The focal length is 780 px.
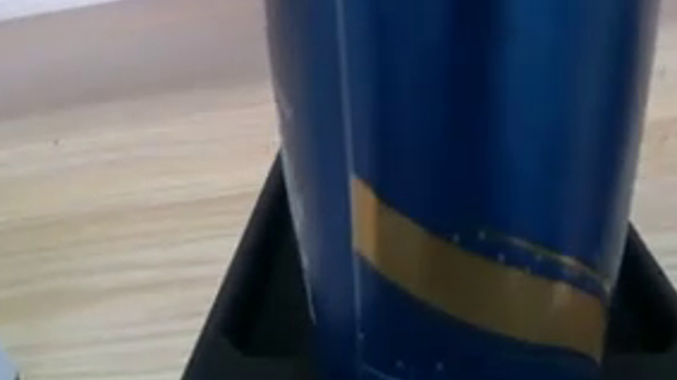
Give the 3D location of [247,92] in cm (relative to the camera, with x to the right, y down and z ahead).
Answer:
(-4.5, -4.9, 39.4)

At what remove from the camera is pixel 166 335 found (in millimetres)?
266

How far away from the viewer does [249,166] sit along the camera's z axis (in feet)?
1.112

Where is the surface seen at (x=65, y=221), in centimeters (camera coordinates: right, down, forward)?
(-11.2, 1.3, 33.2)

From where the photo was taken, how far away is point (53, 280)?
0.302 metres

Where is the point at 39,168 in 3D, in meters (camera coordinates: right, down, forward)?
(-0.138, -0.010, 0.371)

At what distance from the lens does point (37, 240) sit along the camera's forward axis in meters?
0.325

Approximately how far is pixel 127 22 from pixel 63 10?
65mm

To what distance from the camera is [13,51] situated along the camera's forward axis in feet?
1.603

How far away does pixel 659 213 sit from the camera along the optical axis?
0.267 meters

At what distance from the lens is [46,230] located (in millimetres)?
330

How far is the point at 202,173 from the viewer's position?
0.341 metres

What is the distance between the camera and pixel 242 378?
0.256ft
